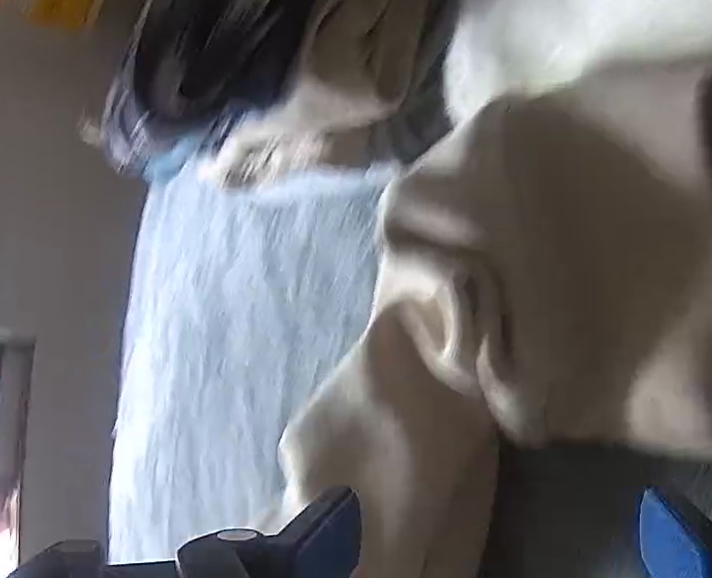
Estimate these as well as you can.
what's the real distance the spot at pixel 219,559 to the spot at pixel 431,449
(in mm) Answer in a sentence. Between the spot at pixel 219,559 and the spot at pixel 431,449, the distance is 149 millimetres.
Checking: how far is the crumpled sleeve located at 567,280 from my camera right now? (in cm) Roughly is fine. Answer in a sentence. From where the picture was taken, the crumpled sleeve located at 567,280 is about 19 centimetres away.
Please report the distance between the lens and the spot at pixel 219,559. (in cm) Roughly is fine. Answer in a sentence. From the viewpoint of this photo, the spot at pixel 219,559 is 8 centimetres away.
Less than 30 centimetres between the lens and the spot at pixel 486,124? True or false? True.
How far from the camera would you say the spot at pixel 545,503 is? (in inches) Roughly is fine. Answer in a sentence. From the lens, the spot at pixel 545,503 is about 9 inches away.
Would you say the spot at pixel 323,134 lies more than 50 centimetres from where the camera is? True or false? False.
